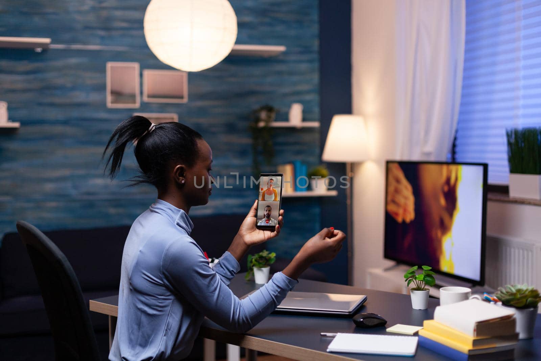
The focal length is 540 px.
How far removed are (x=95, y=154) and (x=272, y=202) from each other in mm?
2458

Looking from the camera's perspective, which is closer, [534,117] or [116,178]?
[534,117]

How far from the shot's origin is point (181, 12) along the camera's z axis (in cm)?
218

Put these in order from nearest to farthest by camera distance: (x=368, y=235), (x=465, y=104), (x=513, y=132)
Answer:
(x=513, y=132), (x=465, y=104), (x=368, y=235)

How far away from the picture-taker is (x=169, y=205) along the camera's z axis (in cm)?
154

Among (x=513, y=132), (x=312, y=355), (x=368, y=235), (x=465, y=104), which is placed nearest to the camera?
(x=312, y=355)

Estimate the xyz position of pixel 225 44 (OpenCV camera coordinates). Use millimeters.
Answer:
(-191, -581, 2322)

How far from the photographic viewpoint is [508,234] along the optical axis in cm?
283

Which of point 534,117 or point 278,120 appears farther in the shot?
point 278,120

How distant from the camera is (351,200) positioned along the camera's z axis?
4449 mm

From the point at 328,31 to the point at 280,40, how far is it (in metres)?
0.41

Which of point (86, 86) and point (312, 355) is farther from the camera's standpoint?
point (86, 86)

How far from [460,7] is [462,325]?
2392 mm

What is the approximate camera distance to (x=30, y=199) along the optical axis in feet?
12.4

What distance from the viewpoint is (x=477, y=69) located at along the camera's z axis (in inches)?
130

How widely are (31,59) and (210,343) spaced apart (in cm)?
259

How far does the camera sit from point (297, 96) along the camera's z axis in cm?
432

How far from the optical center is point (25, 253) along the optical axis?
3.46m

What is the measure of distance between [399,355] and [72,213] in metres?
3.07

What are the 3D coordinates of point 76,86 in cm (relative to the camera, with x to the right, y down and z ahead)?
(-137, -66, 384)

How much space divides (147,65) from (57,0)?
744mm

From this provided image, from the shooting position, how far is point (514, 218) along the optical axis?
2.78 metres

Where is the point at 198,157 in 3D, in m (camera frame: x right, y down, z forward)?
(-0.21, -0.07, 1.56)
